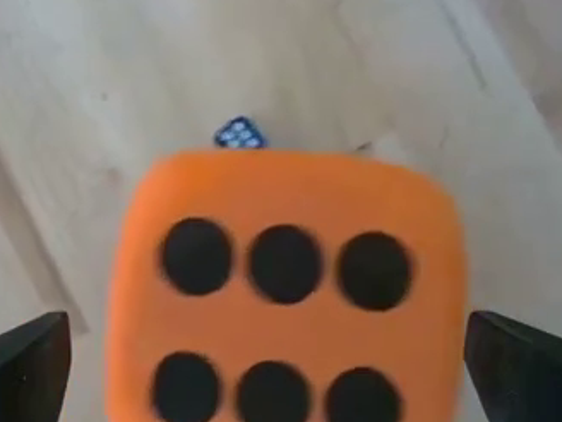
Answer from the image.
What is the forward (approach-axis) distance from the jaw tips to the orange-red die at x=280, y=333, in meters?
Around 0.007 m.

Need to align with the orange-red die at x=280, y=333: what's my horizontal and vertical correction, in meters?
Right: 0.002 m; down: 0.004 m.

